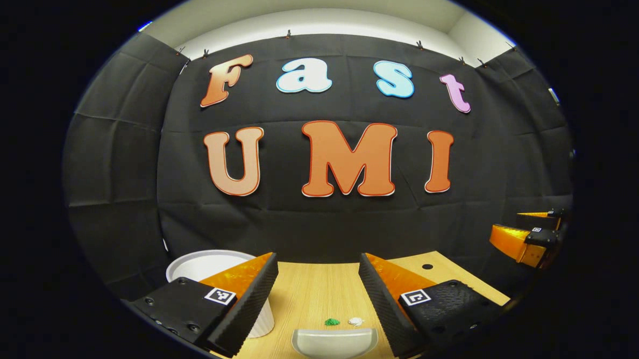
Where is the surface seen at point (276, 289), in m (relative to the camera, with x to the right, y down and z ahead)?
(-0.154, 0.449, 0.486)

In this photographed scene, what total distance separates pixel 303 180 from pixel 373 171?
259 mm

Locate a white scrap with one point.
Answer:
(355, 321)

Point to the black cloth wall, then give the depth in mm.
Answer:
(318, 223), 646 mm

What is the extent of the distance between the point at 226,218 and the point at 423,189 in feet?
2.713

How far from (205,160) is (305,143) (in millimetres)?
458

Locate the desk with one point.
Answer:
[308, 287]

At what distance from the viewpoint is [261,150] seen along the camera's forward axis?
24.36 inches

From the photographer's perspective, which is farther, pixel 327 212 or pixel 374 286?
pixel 327 212

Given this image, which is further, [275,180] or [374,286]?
[275,180]

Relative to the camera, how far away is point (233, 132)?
24.36 inches

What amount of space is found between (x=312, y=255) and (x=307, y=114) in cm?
64.7

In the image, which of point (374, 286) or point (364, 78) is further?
point (364, 78)

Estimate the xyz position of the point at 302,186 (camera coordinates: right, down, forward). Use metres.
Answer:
(-0.064, 0.030, 0.626)

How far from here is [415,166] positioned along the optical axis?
586 millimetres

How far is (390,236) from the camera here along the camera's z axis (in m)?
0.641

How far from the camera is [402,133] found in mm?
576

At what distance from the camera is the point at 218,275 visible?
0.090 metres

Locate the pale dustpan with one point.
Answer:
(334, 342)

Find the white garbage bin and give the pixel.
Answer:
[211,266]

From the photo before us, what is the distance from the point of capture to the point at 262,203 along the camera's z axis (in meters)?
0.643

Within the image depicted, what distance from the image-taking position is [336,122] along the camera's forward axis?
589 millimetres
